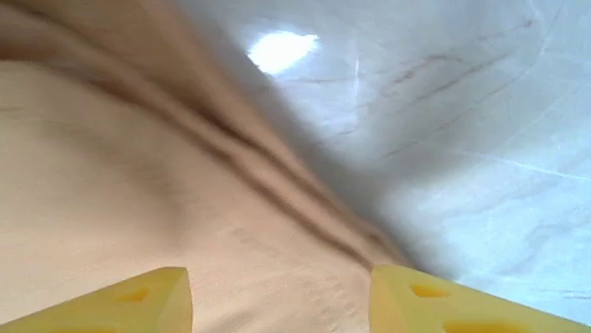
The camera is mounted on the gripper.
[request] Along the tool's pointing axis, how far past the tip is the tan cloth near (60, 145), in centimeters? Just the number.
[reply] 1.2
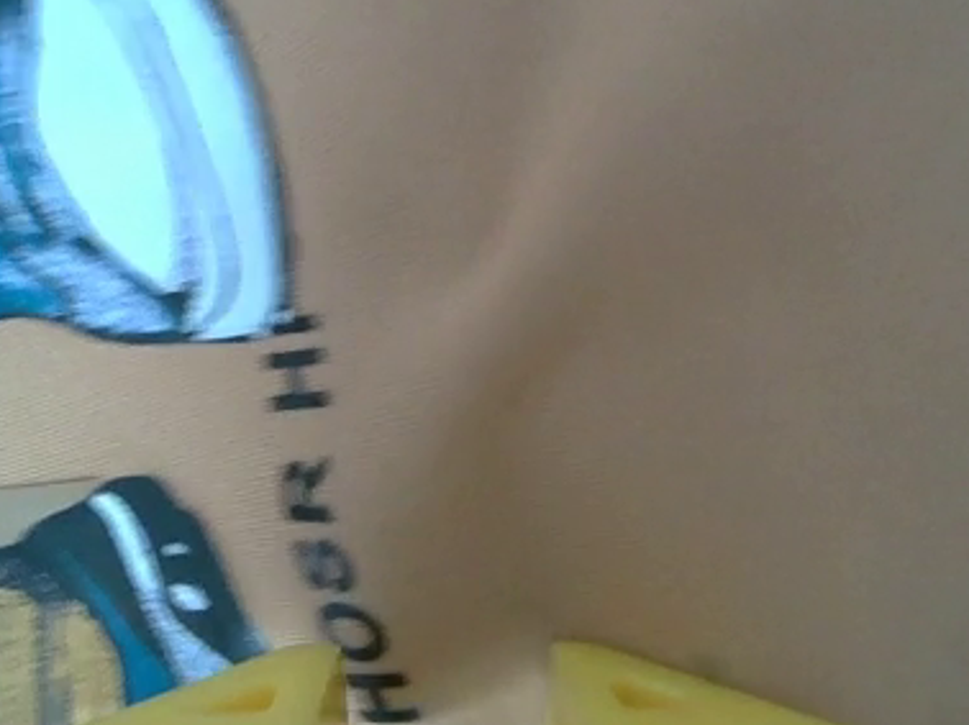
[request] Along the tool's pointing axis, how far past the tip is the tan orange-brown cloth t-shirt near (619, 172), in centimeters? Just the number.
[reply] 0.6
